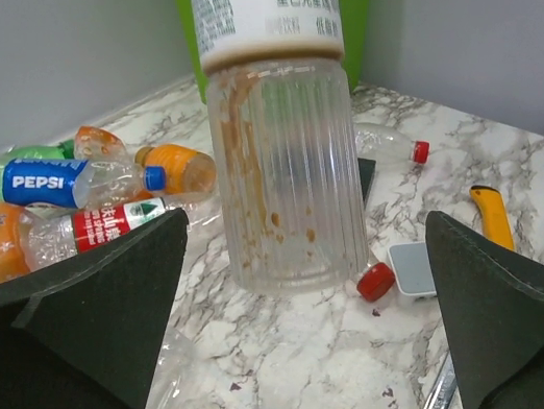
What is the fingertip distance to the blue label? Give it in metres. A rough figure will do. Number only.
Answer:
0.44
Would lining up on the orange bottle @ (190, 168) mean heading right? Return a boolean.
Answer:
false
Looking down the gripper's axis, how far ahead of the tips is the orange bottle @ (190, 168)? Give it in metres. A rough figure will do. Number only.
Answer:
0.25
